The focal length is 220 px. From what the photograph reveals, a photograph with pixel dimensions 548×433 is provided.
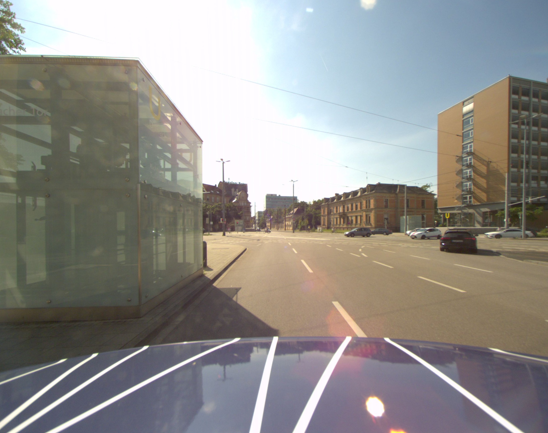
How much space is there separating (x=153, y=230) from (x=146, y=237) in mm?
231

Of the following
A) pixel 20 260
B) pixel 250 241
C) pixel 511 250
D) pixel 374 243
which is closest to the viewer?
pixel 20 260

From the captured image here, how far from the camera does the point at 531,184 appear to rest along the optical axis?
55.1m

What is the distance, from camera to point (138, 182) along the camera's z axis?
3621mm

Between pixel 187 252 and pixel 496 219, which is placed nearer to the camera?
pixel 187 252

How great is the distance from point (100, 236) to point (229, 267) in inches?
233

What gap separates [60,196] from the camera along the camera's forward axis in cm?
339

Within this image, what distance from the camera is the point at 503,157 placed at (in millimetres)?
53879

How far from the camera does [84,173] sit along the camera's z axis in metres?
3.43

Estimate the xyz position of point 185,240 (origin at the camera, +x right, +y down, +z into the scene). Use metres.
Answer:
(-2.23, 0.63, 5.48)

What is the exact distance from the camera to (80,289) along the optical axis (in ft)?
10.9

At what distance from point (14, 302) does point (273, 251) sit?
12.7m

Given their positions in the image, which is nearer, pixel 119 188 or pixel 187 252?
pixel 119 188

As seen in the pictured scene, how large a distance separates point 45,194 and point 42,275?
1244mm

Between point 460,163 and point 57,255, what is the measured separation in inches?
3295

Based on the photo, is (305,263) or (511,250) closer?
(305,263)

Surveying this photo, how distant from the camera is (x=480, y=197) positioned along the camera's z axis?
58363 mm

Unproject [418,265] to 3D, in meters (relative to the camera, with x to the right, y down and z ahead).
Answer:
(6.04, 2.07, 8.81)

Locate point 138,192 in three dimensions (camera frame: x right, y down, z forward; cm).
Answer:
(-218, -38, 355)

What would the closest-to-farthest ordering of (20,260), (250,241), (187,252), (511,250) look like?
(20,260) < (187,252) < (511,250) < (250,241)

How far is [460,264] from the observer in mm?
9488

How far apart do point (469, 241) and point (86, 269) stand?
16676 millimetres

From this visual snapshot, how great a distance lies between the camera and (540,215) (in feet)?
163
